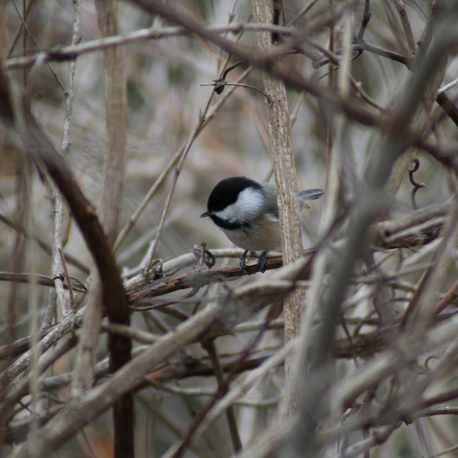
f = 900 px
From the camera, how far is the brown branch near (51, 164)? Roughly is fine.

41 centimeters

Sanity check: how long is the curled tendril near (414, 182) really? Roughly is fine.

3 centimeters

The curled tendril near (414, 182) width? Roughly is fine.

1 centimeter

